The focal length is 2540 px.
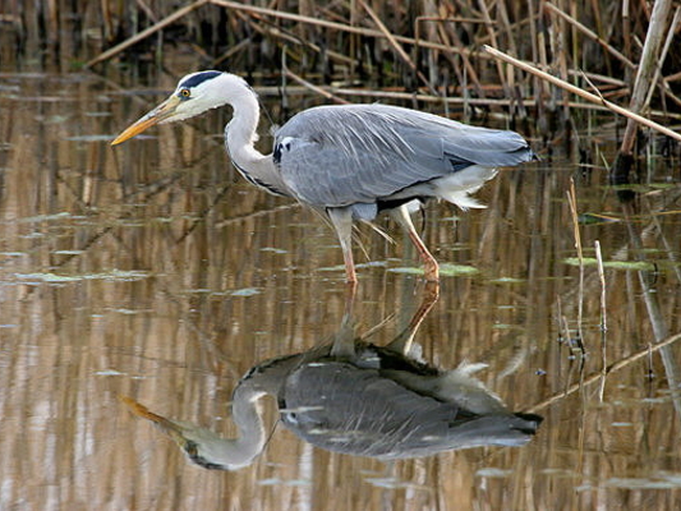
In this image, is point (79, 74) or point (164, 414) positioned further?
point (79, 74)

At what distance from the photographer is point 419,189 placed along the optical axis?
1169 centimetres

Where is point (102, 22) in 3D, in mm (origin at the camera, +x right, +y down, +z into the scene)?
(-2444, -2398, 26120)

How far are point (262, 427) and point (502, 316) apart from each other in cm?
256

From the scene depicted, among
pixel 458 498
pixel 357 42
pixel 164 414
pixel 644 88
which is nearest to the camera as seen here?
pixel 458 498

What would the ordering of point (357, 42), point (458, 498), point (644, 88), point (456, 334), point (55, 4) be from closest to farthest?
point (458, 498)
point (456, 334)
point (644, 88)
point (357, 42)
point (55, 4)

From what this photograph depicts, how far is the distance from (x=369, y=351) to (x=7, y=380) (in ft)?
5.05

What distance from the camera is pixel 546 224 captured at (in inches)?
552

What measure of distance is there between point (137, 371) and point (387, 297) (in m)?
2.42

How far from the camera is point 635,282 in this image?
1150 centimetres

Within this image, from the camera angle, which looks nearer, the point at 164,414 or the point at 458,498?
the point at 458,498

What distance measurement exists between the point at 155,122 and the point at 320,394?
14.6 feet

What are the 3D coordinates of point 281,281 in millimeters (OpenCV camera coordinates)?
(-270, 120, 11663)

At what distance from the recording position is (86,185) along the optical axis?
53.3ft

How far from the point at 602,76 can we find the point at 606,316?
28.7ft

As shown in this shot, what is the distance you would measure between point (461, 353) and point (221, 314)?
1.33 meters

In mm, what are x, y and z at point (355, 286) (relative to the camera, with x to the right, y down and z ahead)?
(70, 142, 11547)

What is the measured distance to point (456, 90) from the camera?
67.3 ft

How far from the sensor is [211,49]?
26825mm

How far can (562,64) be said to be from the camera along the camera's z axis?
1610 cm

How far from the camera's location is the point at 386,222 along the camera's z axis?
575 inches

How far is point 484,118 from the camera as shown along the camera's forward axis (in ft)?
62.7

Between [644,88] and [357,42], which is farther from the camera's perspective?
[357,42]
